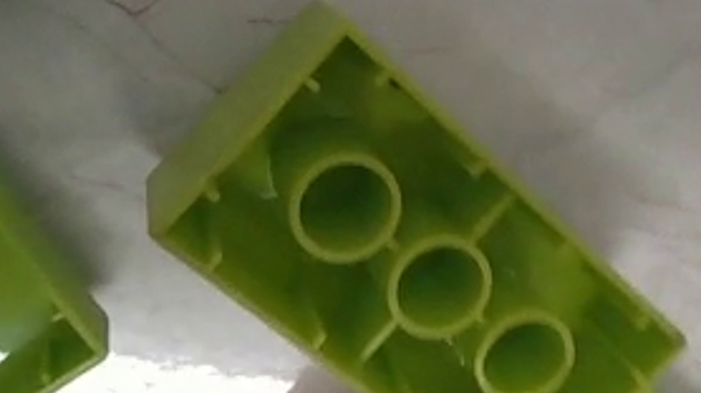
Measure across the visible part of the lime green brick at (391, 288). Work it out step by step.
Real size ≈ 3.1 cm
Edges: (322, 362), (500, 172)
Size in pixels = sqrt((500 - 322)^2 + (362 - 172)^2) = 260 px
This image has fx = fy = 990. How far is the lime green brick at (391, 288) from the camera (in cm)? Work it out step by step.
Depth = focal length * real size / size in pixels = 990 * 3.1 / 260 = 11.8 cm
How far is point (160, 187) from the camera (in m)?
0.117
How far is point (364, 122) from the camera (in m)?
0.118
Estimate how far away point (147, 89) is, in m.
0.125
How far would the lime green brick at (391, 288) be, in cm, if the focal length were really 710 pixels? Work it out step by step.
Depth = focal length * real size / size in pixels = 710 * 3.1 / 260 = 8.5 cm
